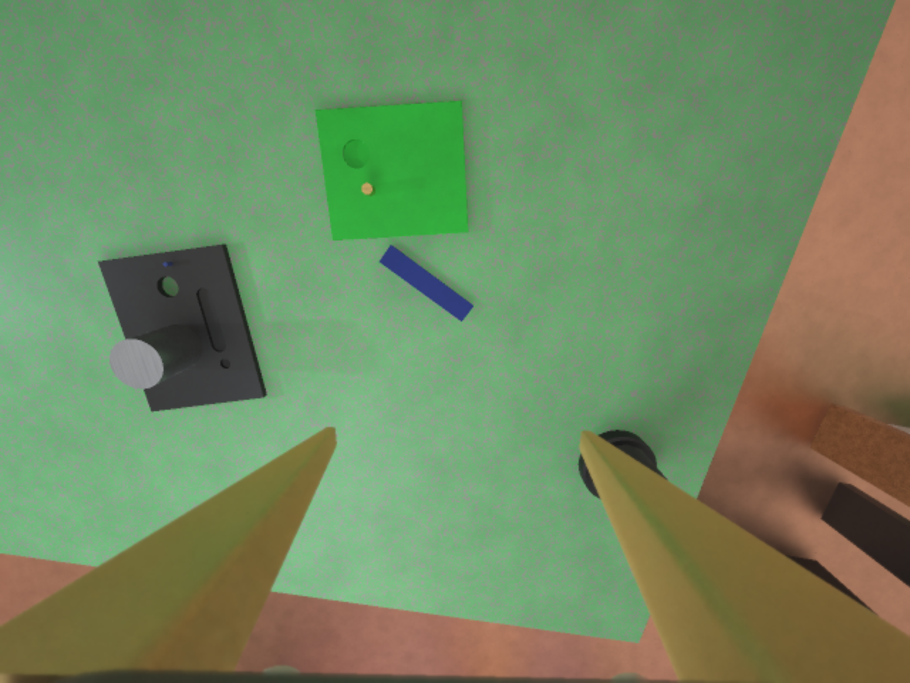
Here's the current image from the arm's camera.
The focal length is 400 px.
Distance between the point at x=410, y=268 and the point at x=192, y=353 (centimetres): 25
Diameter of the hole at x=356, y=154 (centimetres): 3
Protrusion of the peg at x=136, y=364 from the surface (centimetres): 6
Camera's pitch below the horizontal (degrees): 75
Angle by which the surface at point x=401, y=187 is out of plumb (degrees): 90
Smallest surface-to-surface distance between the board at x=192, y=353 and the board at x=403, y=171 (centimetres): 12
